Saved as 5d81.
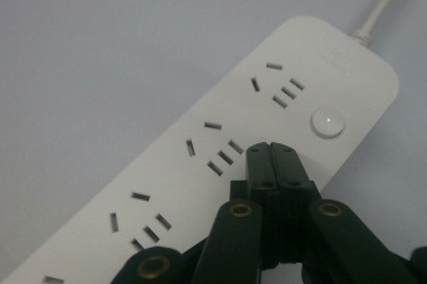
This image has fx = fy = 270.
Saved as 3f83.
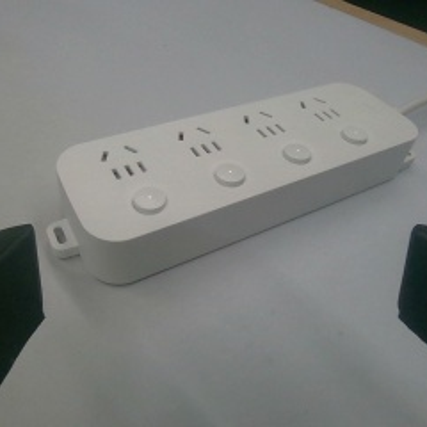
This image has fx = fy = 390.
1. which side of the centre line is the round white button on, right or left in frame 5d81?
right
